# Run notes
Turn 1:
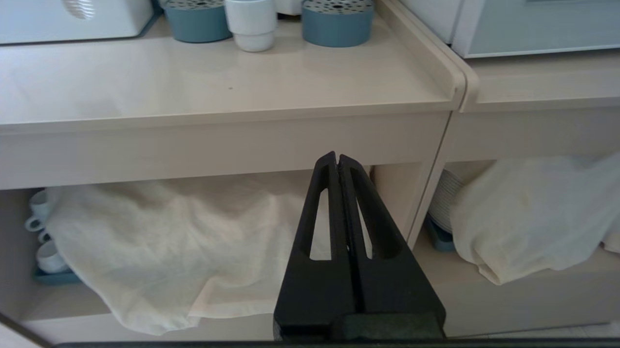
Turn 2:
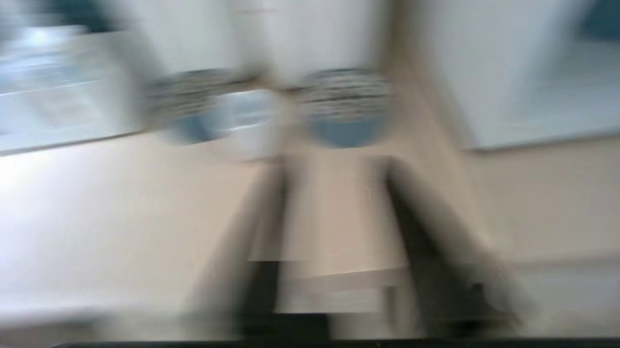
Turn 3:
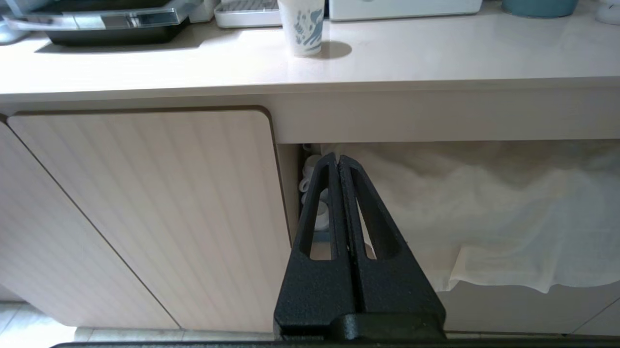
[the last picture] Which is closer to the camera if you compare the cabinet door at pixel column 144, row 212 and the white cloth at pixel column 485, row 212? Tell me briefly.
The cabinet door, by the look of it.
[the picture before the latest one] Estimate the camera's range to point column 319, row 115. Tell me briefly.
Somewhere near 0.445 m.
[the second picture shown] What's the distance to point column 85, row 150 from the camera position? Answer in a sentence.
It's roughly 0.511 m from the lens.
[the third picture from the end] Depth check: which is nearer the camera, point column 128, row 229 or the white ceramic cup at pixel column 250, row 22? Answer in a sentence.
The closer one is the white ceramic cup at pixel column 250, row 22.
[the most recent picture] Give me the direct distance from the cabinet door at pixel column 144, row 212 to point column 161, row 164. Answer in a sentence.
It's about 0.149 m.
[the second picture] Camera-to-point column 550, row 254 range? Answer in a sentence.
I'd estimate 0.346 m.
